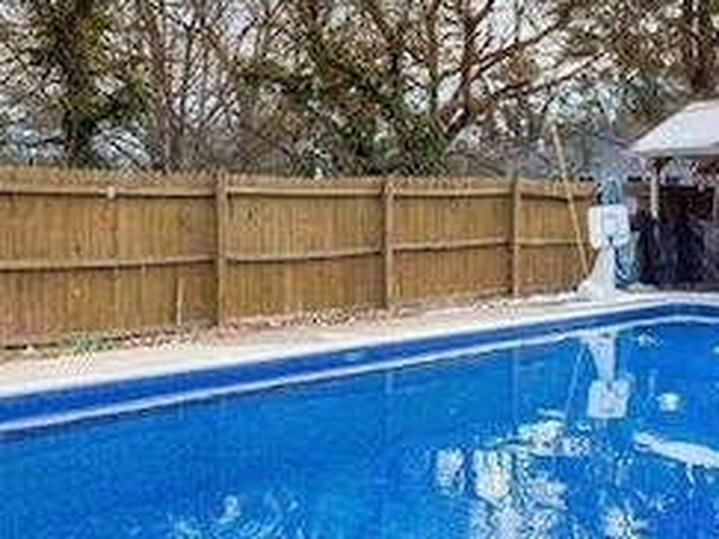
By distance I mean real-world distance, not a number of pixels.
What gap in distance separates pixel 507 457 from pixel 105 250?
4.71 metres

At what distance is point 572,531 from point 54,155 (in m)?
13.1

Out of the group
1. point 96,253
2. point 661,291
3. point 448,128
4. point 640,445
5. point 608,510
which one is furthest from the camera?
point 448,128

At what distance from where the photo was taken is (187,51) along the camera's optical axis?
15347mm

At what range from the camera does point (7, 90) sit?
14158mm

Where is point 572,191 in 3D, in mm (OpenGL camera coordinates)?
(3179, 1178, -14729)

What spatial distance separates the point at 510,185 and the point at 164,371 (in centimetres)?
684

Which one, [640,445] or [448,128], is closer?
[640,445]

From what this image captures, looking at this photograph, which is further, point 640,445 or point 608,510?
point 640,445

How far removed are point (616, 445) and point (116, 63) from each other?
9.16 meters

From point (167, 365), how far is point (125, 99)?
20.0ft

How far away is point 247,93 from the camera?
16.2 metres

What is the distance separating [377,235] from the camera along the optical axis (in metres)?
12.3

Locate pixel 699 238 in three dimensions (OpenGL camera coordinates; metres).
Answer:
(5.16, 0.48, -14.97)

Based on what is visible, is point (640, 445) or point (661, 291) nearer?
point (640, 445)

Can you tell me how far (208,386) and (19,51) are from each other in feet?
22.8

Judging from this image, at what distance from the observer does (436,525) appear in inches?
213

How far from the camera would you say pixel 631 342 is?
11.7m

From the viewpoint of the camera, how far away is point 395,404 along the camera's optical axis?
27.6 feet

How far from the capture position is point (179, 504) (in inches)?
227

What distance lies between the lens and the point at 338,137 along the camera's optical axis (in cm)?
1628

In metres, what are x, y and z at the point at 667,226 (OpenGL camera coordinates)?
(4.80, 0.68, -15.41)

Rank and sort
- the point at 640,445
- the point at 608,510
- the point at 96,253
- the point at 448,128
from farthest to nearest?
the point at 448,128, the point at 96,253, the point at 640,445, the point at 608,510
